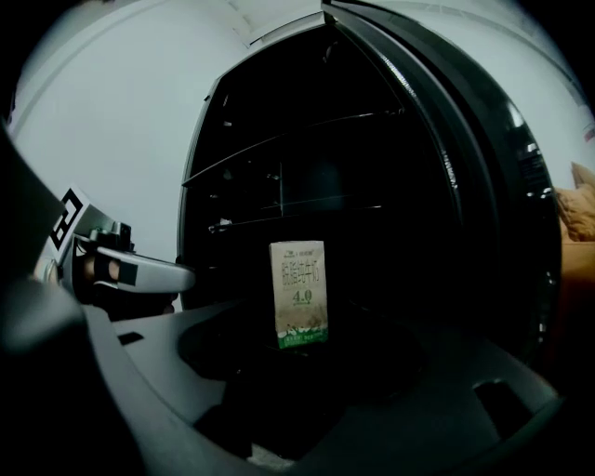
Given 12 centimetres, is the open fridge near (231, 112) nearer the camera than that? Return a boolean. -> false
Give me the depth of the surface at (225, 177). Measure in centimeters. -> about 19.2 centimetres
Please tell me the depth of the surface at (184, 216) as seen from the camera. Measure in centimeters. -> about 20.3 centimetres
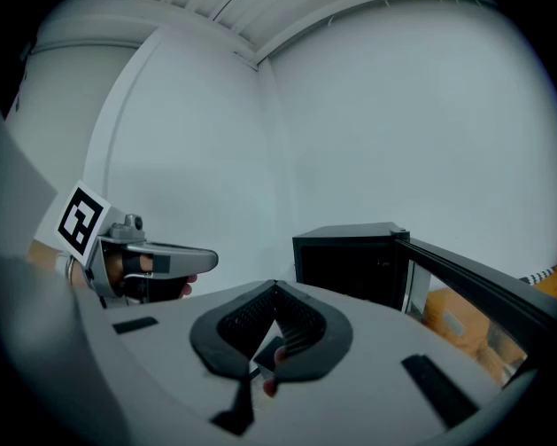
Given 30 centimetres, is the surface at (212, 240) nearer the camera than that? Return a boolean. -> false
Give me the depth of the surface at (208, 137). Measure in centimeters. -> about 59.4 centimetres
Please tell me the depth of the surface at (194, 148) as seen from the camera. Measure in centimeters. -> about 54.0 centimetres
